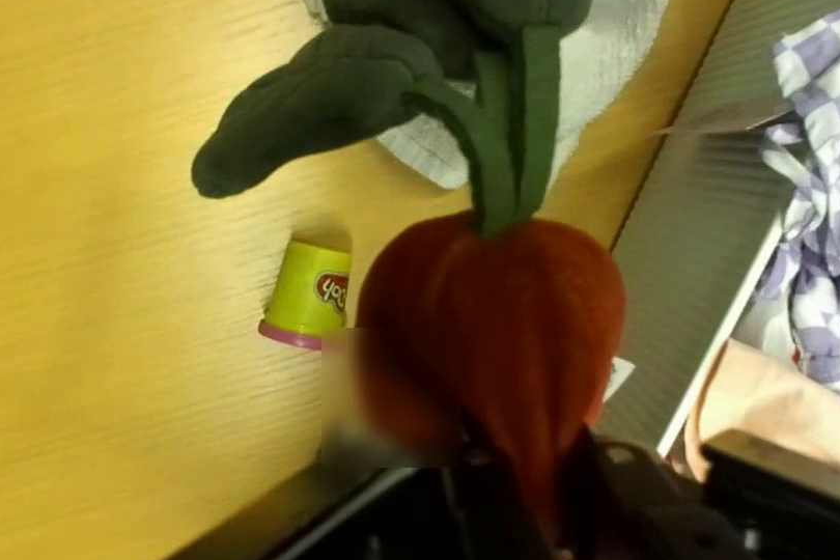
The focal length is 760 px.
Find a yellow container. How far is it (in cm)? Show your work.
Pixel: (308, 302)
Edge pixels: (296, 346), (323, 247)
Size in pixels = sqrt((323 - 296)^2 + (346 - 247)^2) = 103 px
Actual size: about 5.6 cm
Distance from the camera = focal length * actual size / size in pixels = 760 * 5.6 / 103 = 41.3 cm
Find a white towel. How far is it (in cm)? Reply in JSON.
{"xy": [603, 50], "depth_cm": 37.4}
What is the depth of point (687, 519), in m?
0.10
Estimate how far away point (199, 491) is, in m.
0.49
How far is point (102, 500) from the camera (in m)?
0.48
